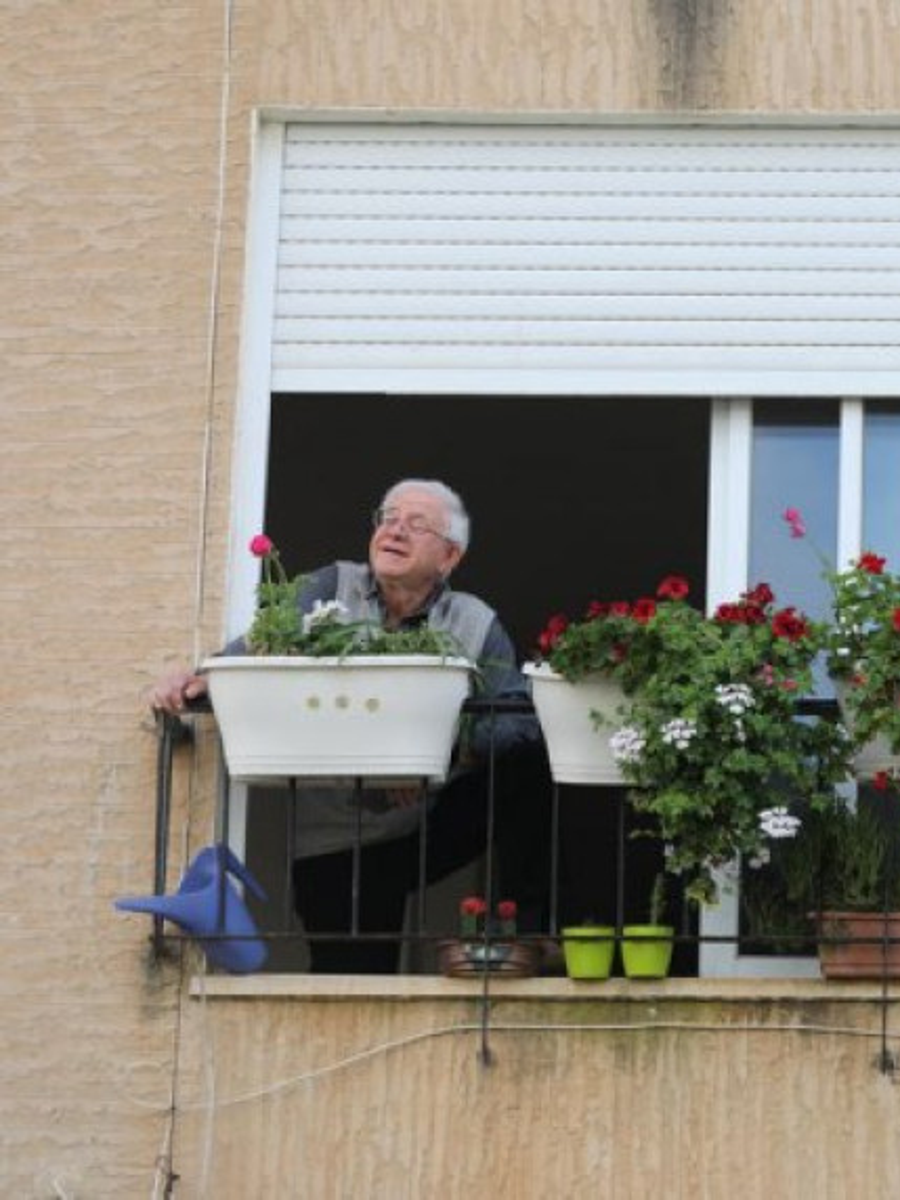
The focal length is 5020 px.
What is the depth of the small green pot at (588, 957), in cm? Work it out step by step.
Opposite edges: (588, 925), (588, 982)
True span ~ 14.3 cm
Apparent span = 982 - 925 = 57 px
Depth = focal length * true span / apparent span = 5020 * 14.3 / 57 = 1259.4 cm
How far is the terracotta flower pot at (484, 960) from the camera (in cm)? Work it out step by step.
Opposite edges: (440, 959), (540, 958)
True span ~ 25.6 cm
Apparent span = sqrt((540 - 440)**2 + (959 - 958)**2) = 100 px
Depth = focal length * true span / apparent span = 5020 * 25.6 / 100 = 1285.1 cm
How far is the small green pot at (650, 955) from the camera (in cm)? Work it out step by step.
Opposite edges: (646, 924), (646, 980)
True span ~ 14.3 cm
Apparent span = 980 - 924 = 56 px
Depth = focal length * true span / apparent span = 5020 * 14.3 / 56 = 1281.9 cm
